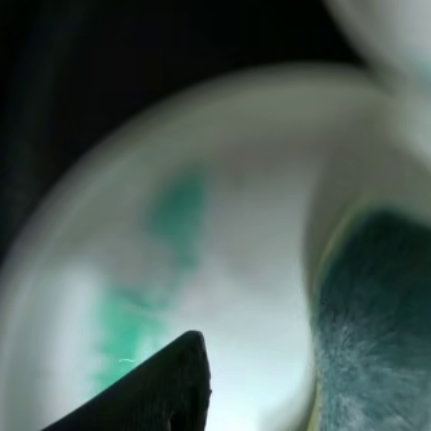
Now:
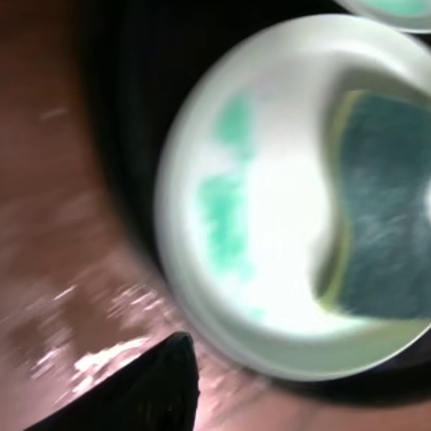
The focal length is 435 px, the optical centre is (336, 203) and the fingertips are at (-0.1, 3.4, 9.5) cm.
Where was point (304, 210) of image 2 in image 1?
[269, 365]
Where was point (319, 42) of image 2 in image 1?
[330, 115]
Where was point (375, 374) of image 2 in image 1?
out of view
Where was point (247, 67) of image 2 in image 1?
[212, 132]
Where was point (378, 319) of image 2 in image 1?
out of view
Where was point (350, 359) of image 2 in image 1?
out of view
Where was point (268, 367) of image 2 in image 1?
out of view
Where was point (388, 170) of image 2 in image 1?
[394, 334]
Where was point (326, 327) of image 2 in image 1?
out of view
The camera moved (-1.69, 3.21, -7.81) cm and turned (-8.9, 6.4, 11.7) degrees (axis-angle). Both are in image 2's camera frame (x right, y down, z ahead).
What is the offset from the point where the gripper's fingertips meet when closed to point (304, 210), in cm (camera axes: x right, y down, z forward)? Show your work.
In image 1: (269, 365)
Lens distortion: small
With the camera's turn undone = (269, 365) rotated by (8.9, -6.4, -11.7) degrees = (250, 309)
Disparity in y = 309 − 210 = 99 px
Pixels from centre = 309 − 203 = 106 px
Depth = (focal length × move down − pixels from centre × move ahead) ÷ disparity = (435 × 3.21 − 106 × (-7.81)) ÷ 99 = (1396.35 − (-827.86)) ÷ 99 = 2224.21 ÷ 99 = 22.5 cm
Right of the camera = (x − centre x) × depth ÷ focal length = (304 − 336) × 22.5 ÷ 435 = -1.7 cm
Down from the camera = (y − centre y) × depth ÷ focal length = (210 − 203) × 22.5 ÷ 435 = 0.4 cm
From the fingertips = (right, down, depth) − fingertips = (-1.7, 0.4, 22.5) − (-0.1, 3.4, 9.5) = (-1.6, -3.0, 13.0) cm
Between the fingers? no
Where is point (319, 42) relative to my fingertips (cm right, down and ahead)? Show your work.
In image 1: (330, 115)
Lens distortion: small
With the camera's turn undone = (330, 115) rotated by (8.9, -6.4, -11.7) degrees = (254, 49)
Disparity in x = 254 − 319 = -65 px
Pixels from centre = 254 − 336 = -82 px
Depth = (focal length × move right − pixels from centre × move ahead) ÷ disparity = (435 × (-1.69) − (-82) × (-7.81)) ÷ (-65) = (-735.15 − 640.42) ÷ (-65) = -1375.57 ÷ (-65) = 21.2 cm
Right of the camera = (x − centre x) × depth ÷ focal length = (319 − 336) × 21.2 ÷ 435 = -0.8 cm
Down from the camera = (y − centre y) × depth ÷ focal length = (42 − 203) × 21.2 ÷ 435 = -7.8 cm
From the fingertips = (right, down, depth) − fingertips = (-0.8, -7.8, 21.2) − (-0.1, 3.4, 9.5) = (-0.7, -11.2, 11.7) cm
Between the fingers? no
